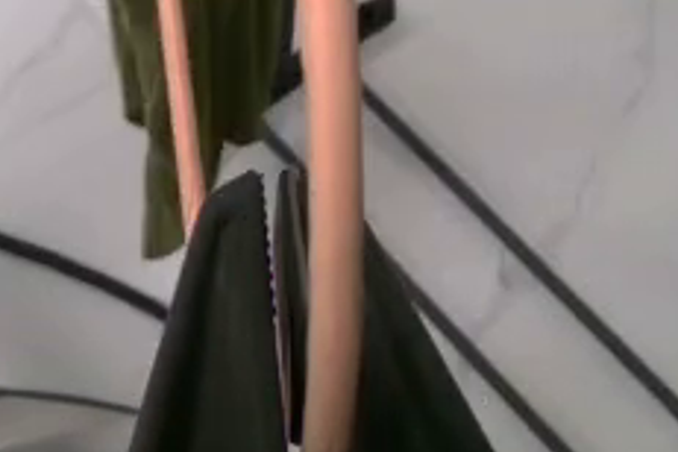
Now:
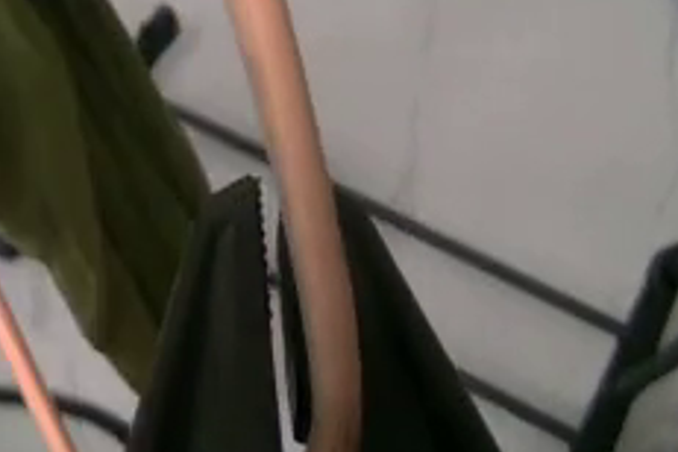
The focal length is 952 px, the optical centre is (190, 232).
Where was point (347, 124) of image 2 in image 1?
[521, 161]
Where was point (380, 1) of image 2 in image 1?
[594, 58]
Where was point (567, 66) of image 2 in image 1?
out of view
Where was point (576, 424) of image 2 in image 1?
out of view
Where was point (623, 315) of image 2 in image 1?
out of view
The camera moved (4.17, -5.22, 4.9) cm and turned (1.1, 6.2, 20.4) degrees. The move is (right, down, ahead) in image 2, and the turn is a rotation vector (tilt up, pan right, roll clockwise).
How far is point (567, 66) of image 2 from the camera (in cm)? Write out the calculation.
Match in image 1: out of view, so can't triangulate
Depth ≈ 126.5 cm
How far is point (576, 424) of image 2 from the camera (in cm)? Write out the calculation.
Match in image 1: out of view, so can't triangulate
Depth ≈ 107.7 cm
